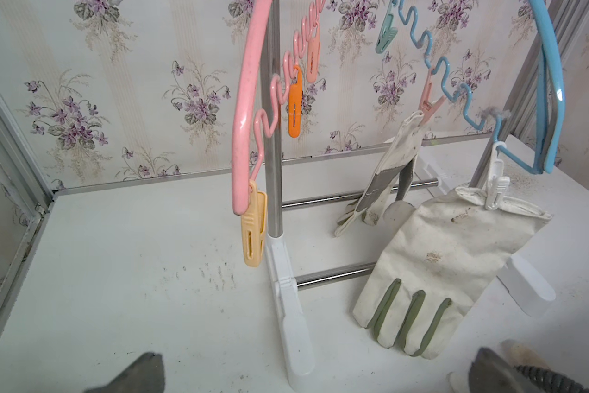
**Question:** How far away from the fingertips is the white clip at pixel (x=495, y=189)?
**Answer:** Around 31.0 centimetres to the white clip at pixel (x=495, y=189).

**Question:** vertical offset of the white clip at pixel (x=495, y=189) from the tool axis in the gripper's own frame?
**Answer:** For the arm to point straight at the white clip at pixel (x=495, y=189), its up/down shift in the gripper frame is 6.3 centimetres down.

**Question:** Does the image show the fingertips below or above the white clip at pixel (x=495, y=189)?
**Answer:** The fingertips appear below the white clip at pixel (x=495, y=189) in the image.

